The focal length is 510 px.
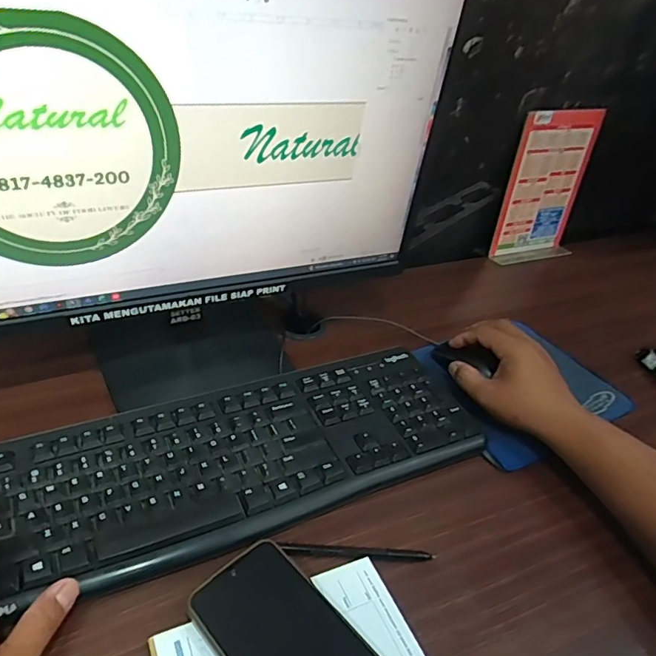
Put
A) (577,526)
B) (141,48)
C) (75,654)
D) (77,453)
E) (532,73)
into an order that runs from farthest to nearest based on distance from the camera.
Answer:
(532,73), (577,526), (77,453), (141,48), (75,654)

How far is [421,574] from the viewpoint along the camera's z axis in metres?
0.391

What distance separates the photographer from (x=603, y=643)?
0.378m

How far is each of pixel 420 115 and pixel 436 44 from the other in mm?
59

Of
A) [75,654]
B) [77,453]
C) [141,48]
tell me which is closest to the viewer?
[75,654]

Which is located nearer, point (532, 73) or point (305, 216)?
point (305, 216)

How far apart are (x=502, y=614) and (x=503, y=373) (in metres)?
0.218

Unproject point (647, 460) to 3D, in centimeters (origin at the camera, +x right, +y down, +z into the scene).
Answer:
(26.1, 11.1, 44.5)

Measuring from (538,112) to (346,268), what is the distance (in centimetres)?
39.2

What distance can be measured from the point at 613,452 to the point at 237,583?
33.0 cm

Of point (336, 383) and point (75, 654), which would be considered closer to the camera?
point (75, 654)

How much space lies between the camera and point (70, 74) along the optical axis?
0.346m

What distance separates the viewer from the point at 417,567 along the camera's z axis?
0.394m

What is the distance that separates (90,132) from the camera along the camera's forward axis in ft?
1.216

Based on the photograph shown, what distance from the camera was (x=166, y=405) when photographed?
458 millimetres

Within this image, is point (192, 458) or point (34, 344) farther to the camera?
point (34, 344)

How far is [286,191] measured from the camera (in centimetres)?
48.3

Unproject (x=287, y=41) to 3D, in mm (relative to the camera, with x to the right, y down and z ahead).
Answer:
(-34, -224, 412)

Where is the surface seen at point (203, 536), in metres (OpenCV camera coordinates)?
(-0.095, 0.159, 0.374)

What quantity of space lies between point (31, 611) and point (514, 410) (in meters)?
0.427

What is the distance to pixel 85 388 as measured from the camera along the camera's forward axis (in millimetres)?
487

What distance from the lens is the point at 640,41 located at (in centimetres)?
76.9

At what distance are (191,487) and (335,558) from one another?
125 millimetres
